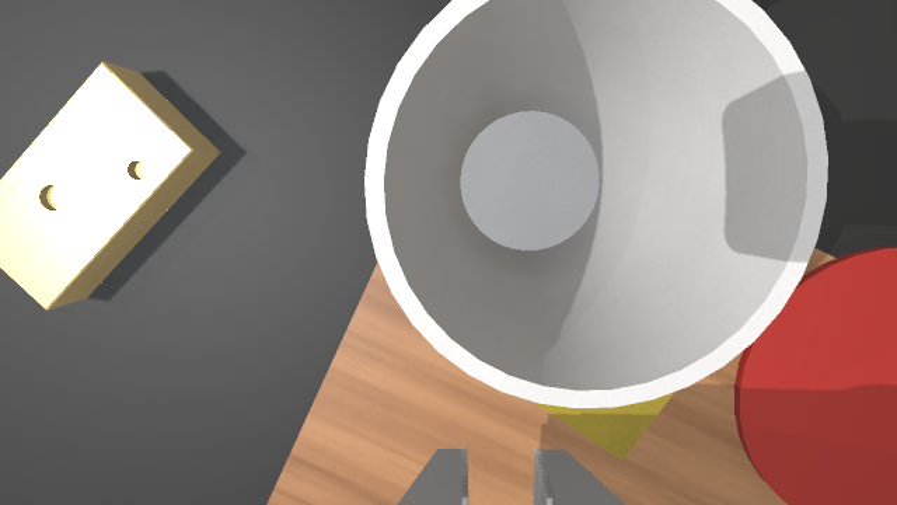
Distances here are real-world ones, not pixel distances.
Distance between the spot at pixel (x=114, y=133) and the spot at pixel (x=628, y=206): 14.8 centimetres
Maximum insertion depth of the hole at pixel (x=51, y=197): 0.3 centimetres
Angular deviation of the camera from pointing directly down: 8 deg
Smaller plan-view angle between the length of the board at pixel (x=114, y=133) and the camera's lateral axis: 45 deg
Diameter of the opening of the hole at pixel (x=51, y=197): 0.8 centimetres
